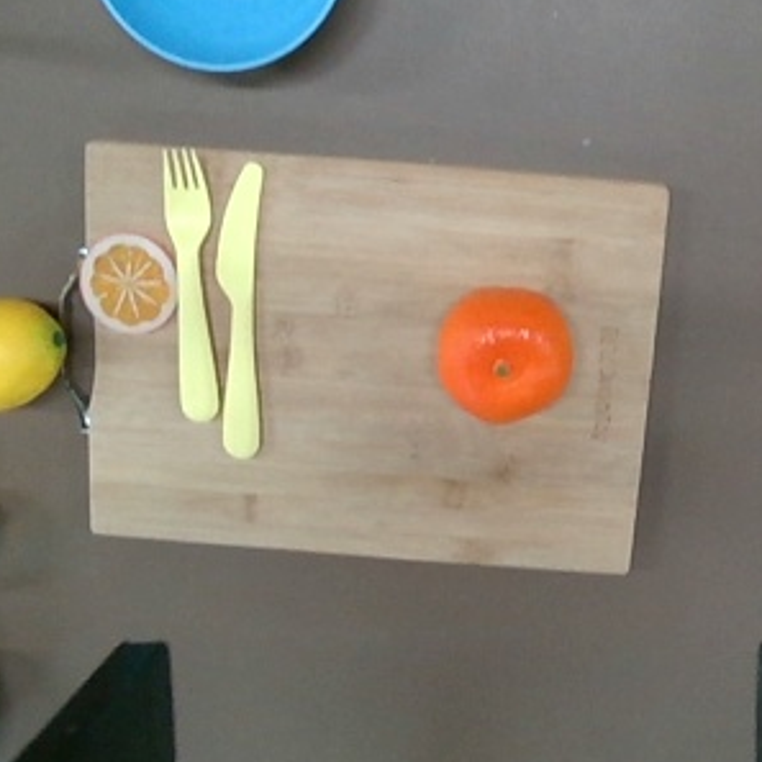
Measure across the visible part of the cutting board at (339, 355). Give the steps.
Actual size ≈ 32.4 cm
Opposite edges: (95, 336), (650, 381)
Apparent size = √((650 − 95)² + (381 − 336)²) = 557 px
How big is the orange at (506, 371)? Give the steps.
Actual size ≈ 7.2 cm
Opposite edges: (506, 288), (506, 422)
Apparent size = 422 − 288 = 134 px
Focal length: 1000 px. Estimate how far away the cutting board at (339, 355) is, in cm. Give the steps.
Distance from the camera = focal length × actual size ÷ apparent size = 1000 × 32.4 ÷ 557 = 58.2 cm
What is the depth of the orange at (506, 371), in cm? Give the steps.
Distance from the camera = focal length × actual size ÷ apparent size = 1000 × 7.2 ÷ 134 = 53.7 cm
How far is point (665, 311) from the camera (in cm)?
58.5
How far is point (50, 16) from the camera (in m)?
0.555
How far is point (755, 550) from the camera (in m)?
0.612
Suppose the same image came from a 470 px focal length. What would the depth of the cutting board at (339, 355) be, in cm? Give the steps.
Distance from the camera = focal length × actual size ÷ apparent size = 470 × 32.4 ÷ 557 = 27.3 cm
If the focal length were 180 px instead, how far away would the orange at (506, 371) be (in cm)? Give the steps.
Distance from the camera = focal length × actual size ÷ apparent size = 180 × 7.2 ÷ 134 = 9.7 cm
